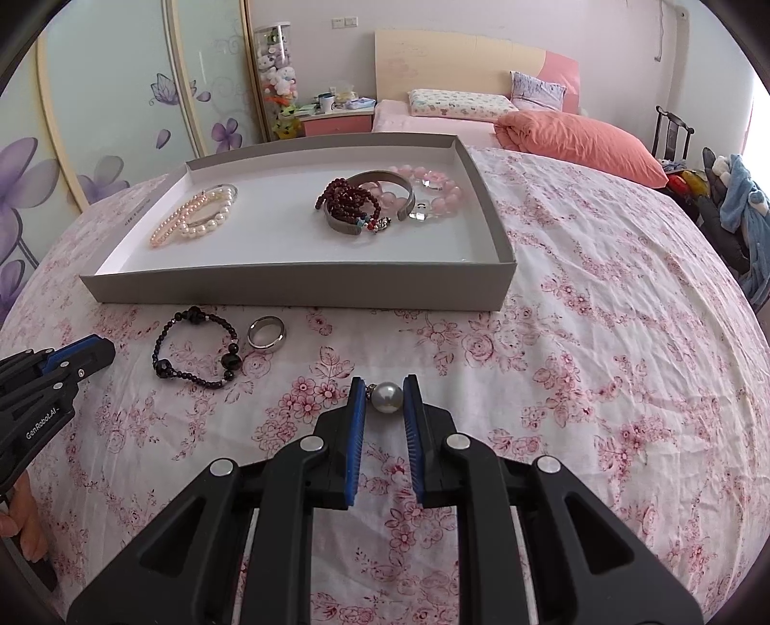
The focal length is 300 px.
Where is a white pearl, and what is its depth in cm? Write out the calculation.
Location: (386, 395)
Endpoints: (387, 381), (387, 413)
Span in pixels = 413 − 381 = 32 px
True span ≈ 1.4 cm
Depth = focal length × true span / span in pixels = 300 × 1.4 / 32 = 13.1 cm
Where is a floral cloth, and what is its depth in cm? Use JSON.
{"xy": [624, 359], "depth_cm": 13.1}
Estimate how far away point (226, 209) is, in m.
0.228
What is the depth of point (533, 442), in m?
0.110
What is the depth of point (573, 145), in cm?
77.7
